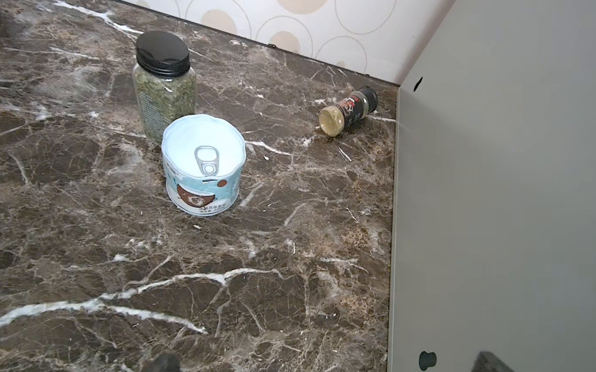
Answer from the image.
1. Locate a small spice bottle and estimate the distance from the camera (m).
(346, 111), 0.424 metres
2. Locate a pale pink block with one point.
Not in frame
